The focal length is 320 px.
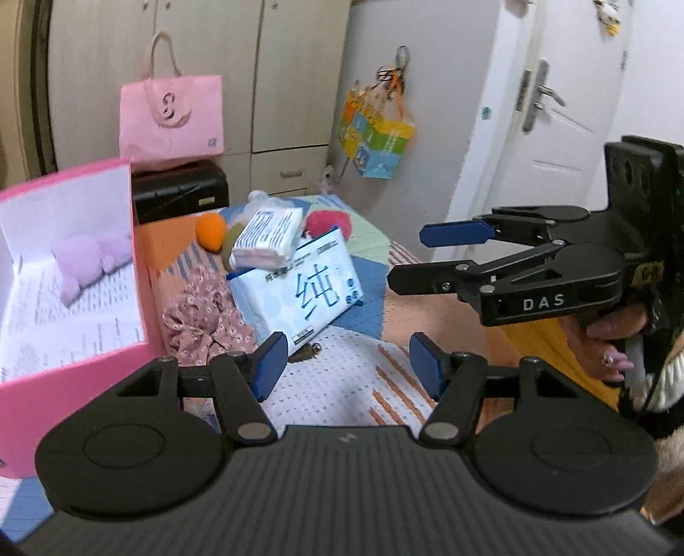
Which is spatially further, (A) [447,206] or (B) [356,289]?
(A) [447,206]

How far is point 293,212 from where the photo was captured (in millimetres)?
279

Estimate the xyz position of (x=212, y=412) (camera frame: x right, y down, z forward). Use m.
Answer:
(-0.098, 0.109, 0.204)

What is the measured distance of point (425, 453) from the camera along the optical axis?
0.169 feet

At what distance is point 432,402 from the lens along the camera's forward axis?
240 millimetres

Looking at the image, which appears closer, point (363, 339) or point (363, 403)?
point (363, 403)

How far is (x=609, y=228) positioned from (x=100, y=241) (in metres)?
0.463

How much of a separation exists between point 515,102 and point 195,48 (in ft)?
3.114

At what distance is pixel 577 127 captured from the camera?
85.4 cm

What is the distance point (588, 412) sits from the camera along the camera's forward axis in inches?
2.11

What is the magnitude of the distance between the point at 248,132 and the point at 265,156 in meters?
0.126

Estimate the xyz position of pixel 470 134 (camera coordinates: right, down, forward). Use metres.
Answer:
(0.314, -0.326, 0.715)

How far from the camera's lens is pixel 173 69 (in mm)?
734

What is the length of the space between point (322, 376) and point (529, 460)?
0.218 meters

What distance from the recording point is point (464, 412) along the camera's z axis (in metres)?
0.065

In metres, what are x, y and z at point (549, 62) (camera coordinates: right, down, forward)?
(0.577, -0.568, 0.624)

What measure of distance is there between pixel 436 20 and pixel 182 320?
0.945 metres

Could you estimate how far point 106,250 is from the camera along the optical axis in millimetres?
279

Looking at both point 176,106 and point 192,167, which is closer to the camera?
point 176,106

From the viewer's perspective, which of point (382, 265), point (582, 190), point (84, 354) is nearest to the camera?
point (84, 354)

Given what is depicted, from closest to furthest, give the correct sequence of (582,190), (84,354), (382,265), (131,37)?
(84,354)
(382,265)
(131,37)
(582,190)

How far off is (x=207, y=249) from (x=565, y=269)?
1.151 feet

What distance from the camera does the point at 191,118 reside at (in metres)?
0.771
